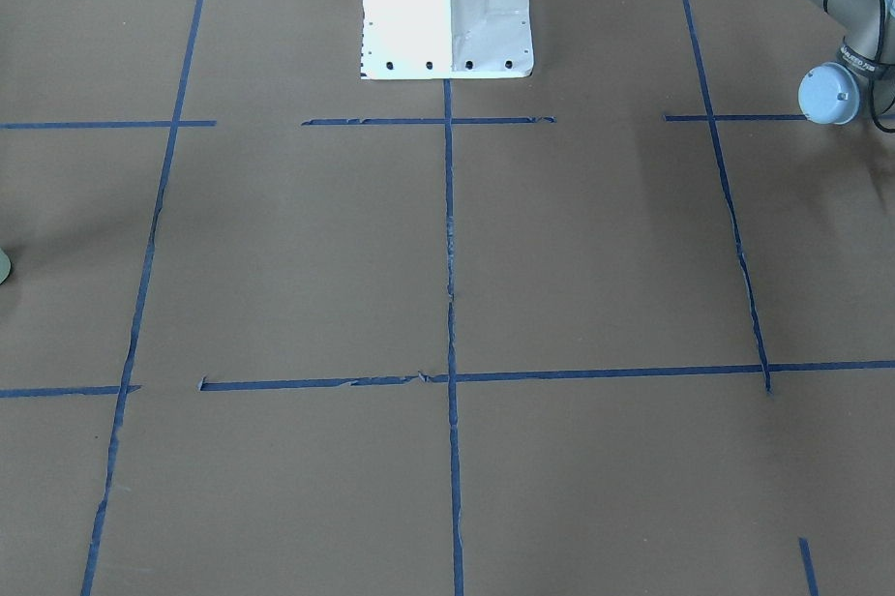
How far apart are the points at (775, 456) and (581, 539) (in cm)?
25.9
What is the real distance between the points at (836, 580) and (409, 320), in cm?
58.4
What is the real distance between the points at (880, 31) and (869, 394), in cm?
43.9
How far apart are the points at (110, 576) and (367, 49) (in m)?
0.776
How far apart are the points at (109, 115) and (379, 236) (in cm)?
44.4
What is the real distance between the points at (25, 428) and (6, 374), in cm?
7.7
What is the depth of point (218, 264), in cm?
88.3
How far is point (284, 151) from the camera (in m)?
0.965
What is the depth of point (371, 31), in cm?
104.3
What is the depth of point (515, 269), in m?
0.903
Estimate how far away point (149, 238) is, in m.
0.896
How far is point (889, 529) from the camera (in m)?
0.782
